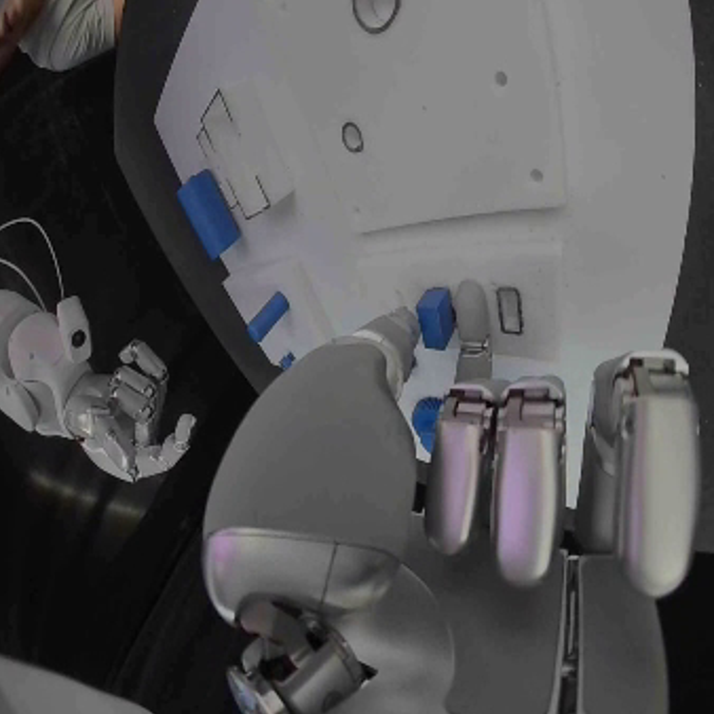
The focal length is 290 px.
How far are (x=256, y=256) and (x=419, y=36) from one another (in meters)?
0.212

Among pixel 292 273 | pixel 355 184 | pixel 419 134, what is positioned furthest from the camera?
pixel 292 273

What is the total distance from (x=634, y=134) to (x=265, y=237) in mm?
243

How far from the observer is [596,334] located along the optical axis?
103mm

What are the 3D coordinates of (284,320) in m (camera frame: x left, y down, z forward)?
(0.068, -0.027, 0.264)

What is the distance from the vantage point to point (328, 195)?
6.31 inches

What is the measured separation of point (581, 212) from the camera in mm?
81

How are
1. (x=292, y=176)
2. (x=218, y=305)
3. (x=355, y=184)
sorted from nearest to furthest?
1. (x=355, y=184)
2. (x=292, y=176)
3. (x=218, y=305)

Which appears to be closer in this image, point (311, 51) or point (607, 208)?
point (607, 208)

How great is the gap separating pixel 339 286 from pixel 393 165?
9.9 cm

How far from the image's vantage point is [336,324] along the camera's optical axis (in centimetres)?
23.8

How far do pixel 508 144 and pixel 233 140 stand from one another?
160 millimetres

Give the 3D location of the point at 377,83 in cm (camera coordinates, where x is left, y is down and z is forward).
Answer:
(-0.4, -8.9, 9.6)

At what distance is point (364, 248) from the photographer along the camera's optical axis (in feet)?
0.552

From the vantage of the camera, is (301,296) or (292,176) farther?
(301,296)

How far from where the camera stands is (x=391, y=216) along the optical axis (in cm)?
13.3

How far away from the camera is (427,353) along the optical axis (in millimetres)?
193

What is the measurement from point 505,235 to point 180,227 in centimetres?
41.5

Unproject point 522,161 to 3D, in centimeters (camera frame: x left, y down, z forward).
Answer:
(-5.7, -5.7, 8.1)

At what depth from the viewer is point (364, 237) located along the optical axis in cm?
16.3

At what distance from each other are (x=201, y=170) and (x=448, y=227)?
0.773 feet

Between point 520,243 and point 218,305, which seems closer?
point 520,243

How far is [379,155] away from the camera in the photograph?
0.382 feet
